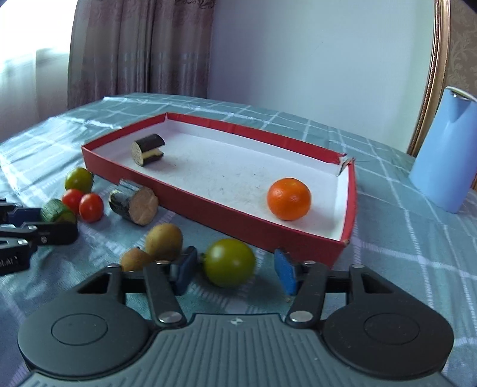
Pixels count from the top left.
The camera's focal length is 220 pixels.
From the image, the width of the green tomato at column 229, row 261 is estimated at 30 mm.
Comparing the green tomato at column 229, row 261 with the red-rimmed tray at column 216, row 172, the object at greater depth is the red-rimmed tray.
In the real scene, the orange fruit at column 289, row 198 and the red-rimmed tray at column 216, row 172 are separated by 108 mm, point to point.
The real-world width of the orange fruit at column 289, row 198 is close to 42 mm.
